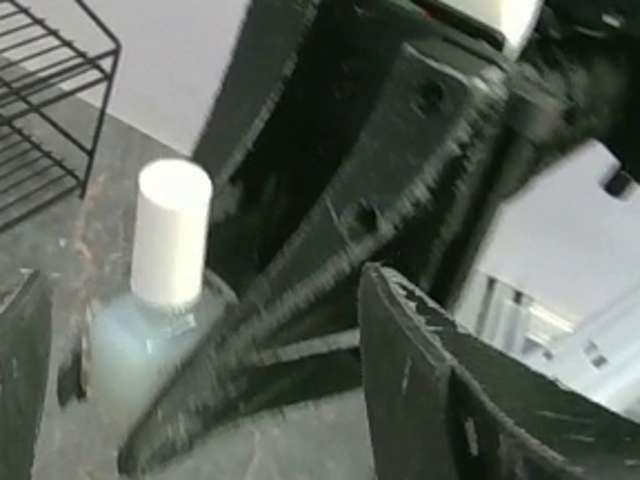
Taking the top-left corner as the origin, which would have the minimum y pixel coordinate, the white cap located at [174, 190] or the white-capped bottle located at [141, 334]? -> the white cap
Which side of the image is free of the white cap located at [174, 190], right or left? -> right
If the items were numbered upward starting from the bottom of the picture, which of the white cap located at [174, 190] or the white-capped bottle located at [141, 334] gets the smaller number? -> the white-capped bottle
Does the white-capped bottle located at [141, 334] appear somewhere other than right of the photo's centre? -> yes
